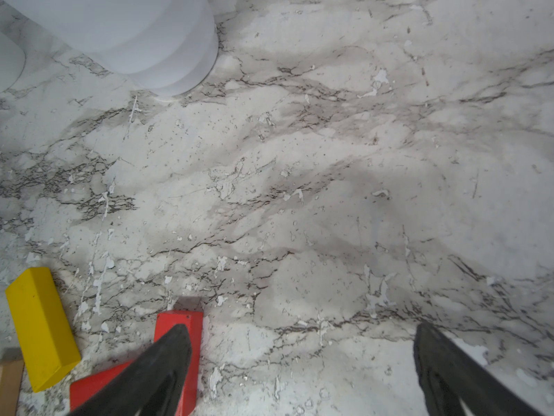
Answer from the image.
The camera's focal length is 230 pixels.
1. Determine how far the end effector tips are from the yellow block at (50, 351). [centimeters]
Something like 21.7 cm.
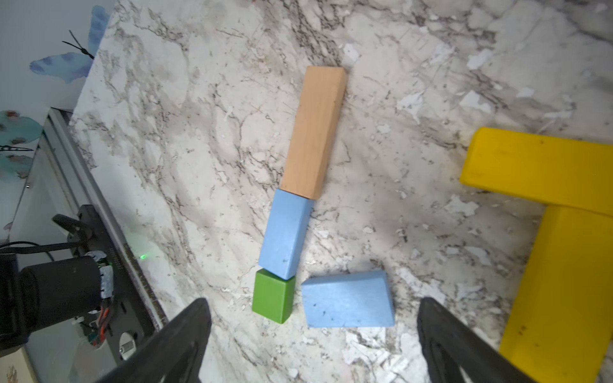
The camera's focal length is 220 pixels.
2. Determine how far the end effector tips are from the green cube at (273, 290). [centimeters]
Something like 8.0 cm.
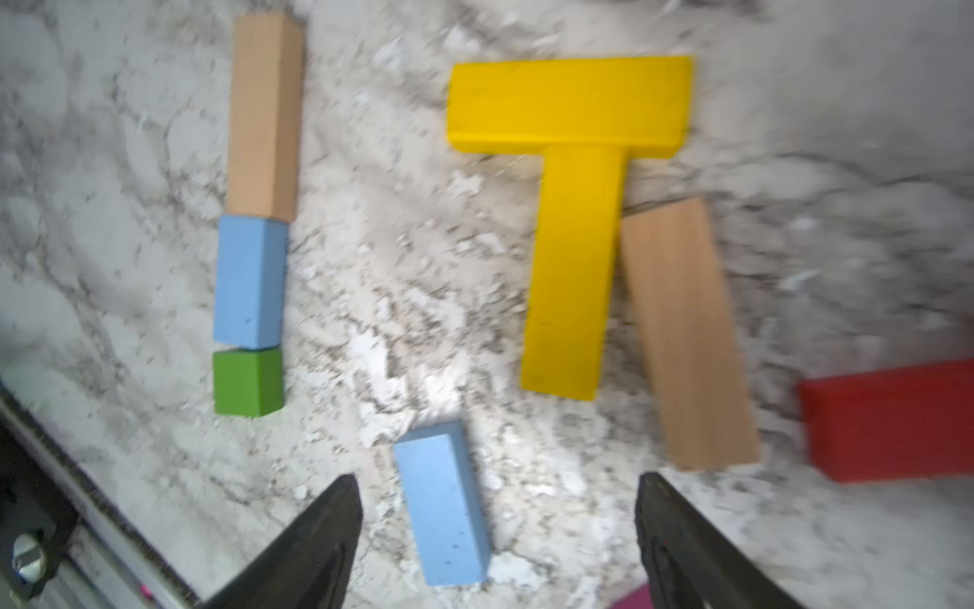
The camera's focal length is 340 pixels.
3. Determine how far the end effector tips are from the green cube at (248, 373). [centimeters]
Something like 14.3 cm.
